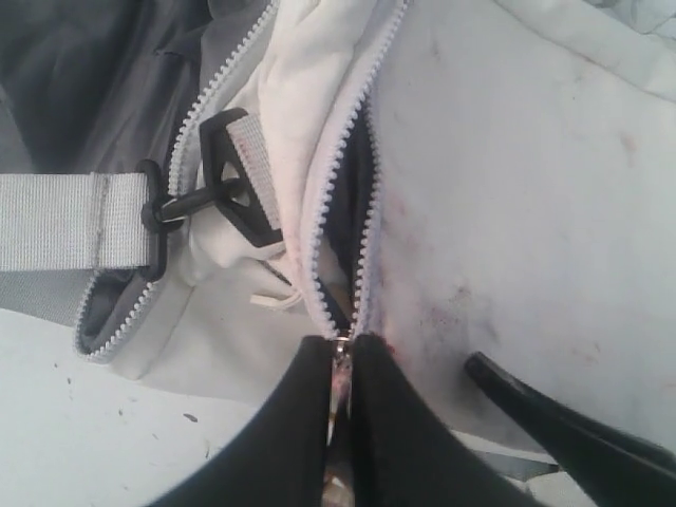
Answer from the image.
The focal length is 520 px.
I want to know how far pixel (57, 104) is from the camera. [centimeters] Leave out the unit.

28.2

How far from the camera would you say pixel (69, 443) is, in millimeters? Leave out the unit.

282

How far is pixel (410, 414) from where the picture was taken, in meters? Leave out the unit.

0.083

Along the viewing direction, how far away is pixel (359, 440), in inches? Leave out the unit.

3.6

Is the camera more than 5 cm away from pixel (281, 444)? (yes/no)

Yes.

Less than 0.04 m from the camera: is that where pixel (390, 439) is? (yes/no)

No.

